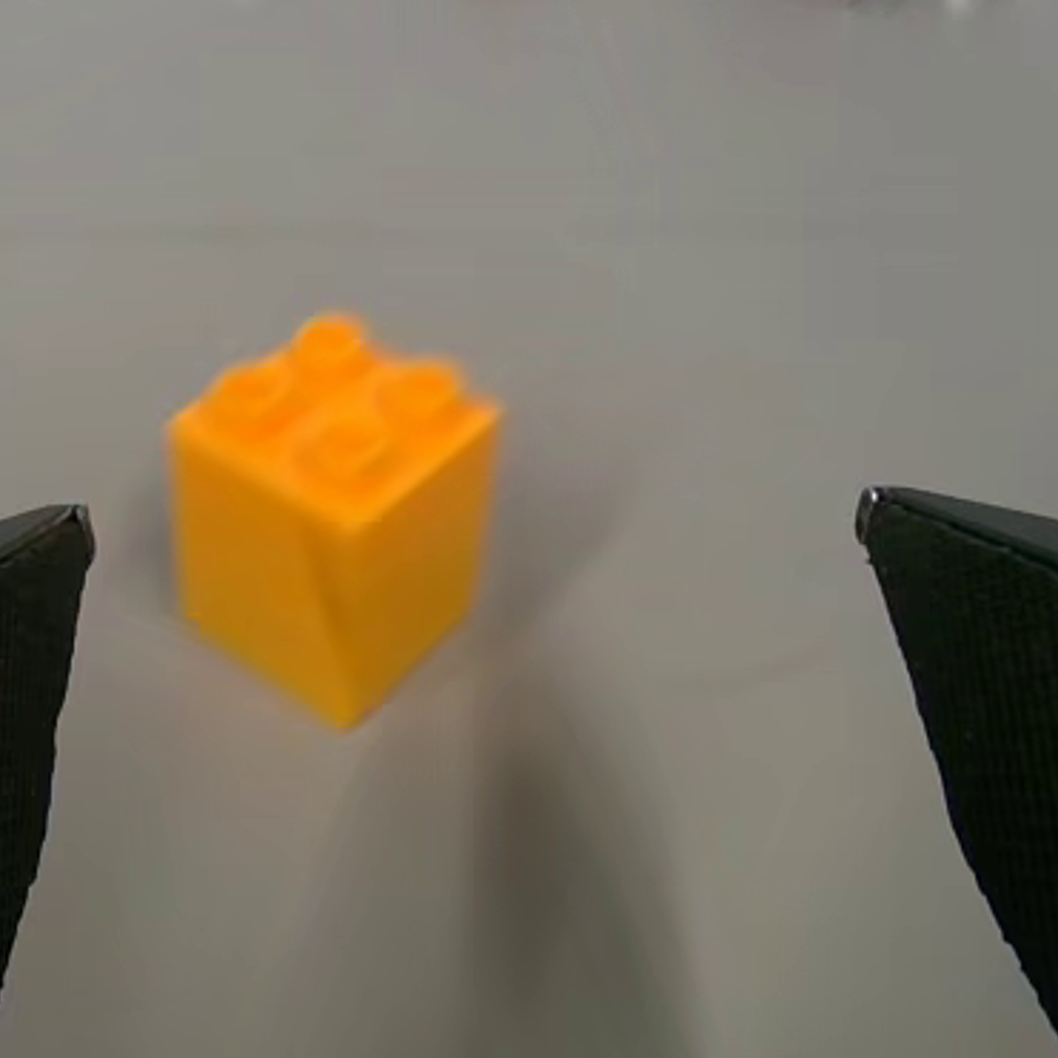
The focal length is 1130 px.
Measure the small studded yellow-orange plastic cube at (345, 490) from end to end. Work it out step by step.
Physical size ≈ 5.4 cm
Opposite edges: (203, 633), (461, 375)
Size in the image = sqrt((461 - 203)^2 + (633 - 375)^2) = 365 px
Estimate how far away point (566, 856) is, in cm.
14.1
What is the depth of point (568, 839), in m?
0.144
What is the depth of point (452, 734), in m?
0.157
